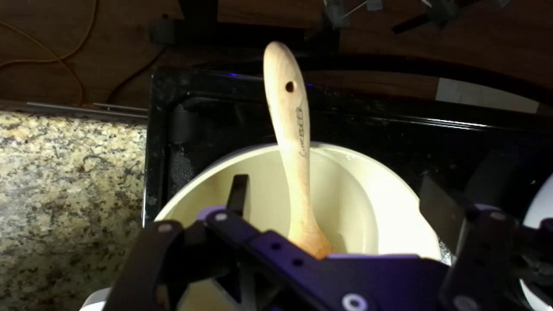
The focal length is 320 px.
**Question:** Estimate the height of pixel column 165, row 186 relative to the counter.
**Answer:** It's 6.1 cm up.

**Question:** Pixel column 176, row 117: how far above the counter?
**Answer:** It's 5.8 cm up.

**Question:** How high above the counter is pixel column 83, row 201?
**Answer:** It's 0.0 cm up.

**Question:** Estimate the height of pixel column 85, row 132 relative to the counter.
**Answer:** It's 0.0 cm up.

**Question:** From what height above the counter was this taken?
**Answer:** It's 38.8 cm up.

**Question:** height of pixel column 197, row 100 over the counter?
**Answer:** Its height is 5.9 cm.

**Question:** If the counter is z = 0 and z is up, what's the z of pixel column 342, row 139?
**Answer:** Its height is 5.9 cm.

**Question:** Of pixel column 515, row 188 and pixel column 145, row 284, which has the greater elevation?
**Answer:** It's pixel column 145, row 284.

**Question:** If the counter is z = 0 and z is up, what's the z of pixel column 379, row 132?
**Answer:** It's 6.4 cm up.

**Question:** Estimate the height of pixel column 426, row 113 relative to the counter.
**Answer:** It's 6.9 cm up.

